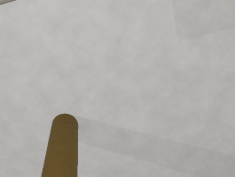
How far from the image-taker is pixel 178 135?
3.384 feet

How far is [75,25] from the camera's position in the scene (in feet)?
2.861

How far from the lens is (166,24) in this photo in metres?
0.907

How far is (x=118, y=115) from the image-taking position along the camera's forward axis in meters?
0.980

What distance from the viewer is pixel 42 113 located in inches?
37.21
